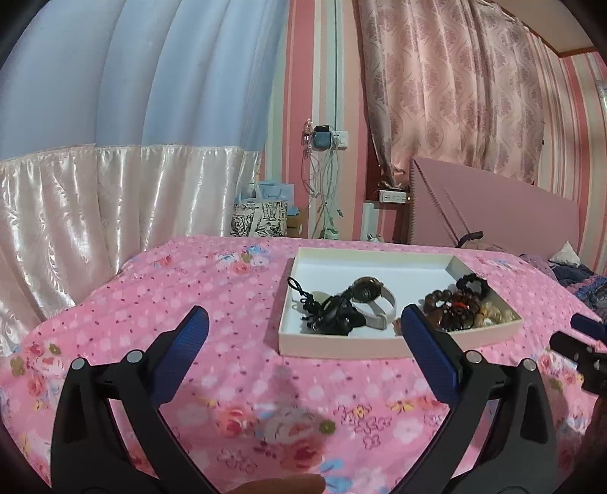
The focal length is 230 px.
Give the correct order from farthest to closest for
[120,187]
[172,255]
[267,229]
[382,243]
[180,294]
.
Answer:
[267,229] → [382,243] → [172,255] → [120,187] → [180,294]

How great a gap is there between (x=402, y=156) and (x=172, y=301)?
121.8 centimetres

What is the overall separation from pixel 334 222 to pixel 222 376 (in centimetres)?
110.1

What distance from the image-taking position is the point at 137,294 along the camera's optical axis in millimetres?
280

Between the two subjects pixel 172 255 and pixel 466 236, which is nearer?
pixel 172 255

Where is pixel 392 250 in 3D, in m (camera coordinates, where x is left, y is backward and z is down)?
(-0.202, -0.506, 0.021)

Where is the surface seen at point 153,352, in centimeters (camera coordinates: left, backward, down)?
(5.3, -6.5, 4.0)

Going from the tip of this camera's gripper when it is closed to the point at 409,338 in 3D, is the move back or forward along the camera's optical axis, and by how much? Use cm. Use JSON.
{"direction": "back", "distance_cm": 3.6}

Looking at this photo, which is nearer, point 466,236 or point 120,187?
point 120,187

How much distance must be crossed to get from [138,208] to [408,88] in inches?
49.78

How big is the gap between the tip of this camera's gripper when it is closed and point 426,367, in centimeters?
7.6

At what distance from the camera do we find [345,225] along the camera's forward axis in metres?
1.24

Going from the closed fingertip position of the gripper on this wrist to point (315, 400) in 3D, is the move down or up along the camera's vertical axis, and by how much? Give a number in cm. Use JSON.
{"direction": "down", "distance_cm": 10.4}

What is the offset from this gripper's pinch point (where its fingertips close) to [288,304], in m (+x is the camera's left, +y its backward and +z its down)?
(0.017, -0.146, 0.040)

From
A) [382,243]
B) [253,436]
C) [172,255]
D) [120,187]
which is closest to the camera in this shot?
[253,436]

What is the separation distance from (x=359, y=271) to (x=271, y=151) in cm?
94.9

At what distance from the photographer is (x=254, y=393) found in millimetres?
175

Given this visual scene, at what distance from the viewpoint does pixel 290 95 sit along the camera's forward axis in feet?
3.47

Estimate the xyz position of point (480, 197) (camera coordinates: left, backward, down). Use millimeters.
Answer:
(-1006, -1040, -249)

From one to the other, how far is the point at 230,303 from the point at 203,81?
56.4 cm

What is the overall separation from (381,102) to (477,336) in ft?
3.60

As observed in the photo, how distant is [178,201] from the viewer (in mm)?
557

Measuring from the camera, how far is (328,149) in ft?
3.72

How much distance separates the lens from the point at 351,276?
15.76 inches

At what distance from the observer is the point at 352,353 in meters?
0.22

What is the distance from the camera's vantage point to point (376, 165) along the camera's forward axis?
44.69 inches
